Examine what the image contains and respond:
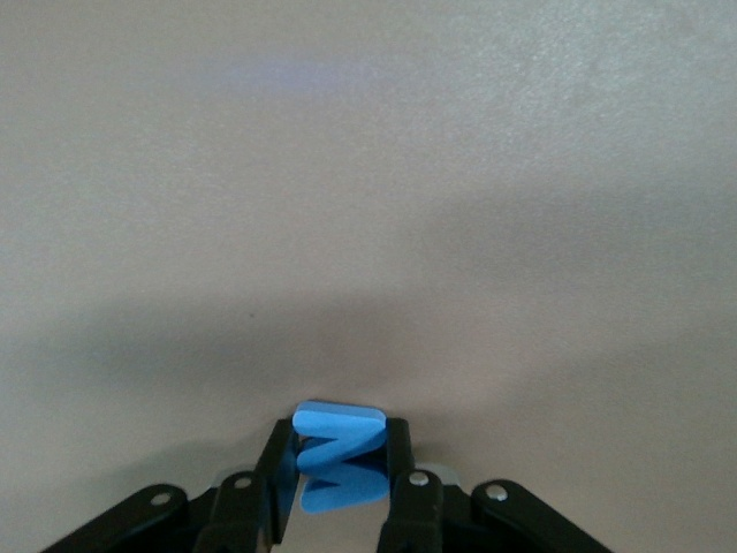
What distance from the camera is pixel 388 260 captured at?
0.485 ft

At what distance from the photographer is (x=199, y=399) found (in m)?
0.160

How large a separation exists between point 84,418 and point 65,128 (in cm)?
10.4

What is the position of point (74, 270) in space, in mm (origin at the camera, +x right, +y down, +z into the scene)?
(-104, -3, 155)

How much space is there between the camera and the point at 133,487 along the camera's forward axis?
0.168 metres

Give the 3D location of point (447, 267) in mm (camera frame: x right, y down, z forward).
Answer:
(25, -3, 147)

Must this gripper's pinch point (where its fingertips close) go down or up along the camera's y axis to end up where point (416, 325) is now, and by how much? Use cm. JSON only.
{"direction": "up", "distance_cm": 4.4}

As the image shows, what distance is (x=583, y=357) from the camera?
0.488 ft

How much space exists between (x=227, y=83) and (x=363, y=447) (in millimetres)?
127

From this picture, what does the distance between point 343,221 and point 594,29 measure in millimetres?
96

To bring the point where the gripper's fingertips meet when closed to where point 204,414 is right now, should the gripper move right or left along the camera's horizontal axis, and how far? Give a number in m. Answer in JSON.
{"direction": "left", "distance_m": 0.050}

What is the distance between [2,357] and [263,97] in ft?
0.442

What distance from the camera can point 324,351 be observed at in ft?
0.506

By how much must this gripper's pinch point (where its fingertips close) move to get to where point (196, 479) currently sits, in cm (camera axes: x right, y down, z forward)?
(-5.5, 1.6, 0.2)

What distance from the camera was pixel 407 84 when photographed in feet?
0.455

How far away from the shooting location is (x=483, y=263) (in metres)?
0.146

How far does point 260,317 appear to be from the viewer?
154 millimetres

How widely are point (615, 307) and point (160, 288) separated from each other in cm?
15.4

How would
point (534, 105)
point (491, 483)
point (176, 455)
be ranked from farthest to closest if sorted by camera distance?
point (176, 455)
point (534, 105)
point (491, 483)

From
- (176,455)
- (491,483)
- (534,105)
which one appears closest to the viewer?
(491,483)

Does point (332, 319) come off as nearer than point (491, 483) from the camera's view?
No

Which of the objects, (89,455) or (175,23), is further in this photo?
(89,455)

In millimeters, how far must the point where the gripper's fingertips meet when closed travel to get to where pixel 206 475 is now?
52

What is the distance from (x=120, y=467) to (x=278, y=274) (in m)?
0.098

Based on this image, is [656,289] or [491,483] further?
[656,289]

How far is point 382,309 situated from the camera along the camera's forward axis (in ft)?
0.494

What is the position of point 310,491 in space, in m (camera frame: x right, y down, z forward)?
(-0.021, 0.073, 0.151)
